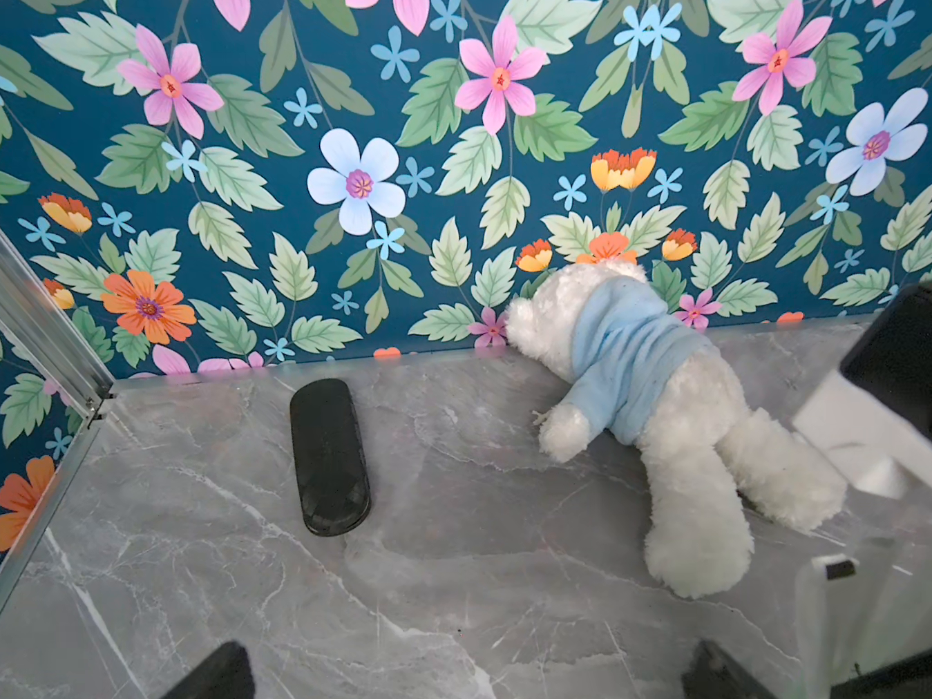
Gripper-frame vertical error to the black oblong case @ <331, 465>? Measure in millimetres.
down: 141 mm
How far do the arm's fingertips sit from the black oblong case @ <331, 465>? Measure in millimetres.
about 335 mm
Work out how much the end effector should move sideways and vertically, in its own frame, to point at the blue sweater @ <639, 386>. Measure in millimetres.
right: 133 mm, down: 71 mm
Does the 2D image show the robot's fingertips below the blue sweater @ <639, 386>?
yes
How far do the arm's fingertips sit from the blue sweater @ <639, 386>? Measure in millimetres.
about 317 mm
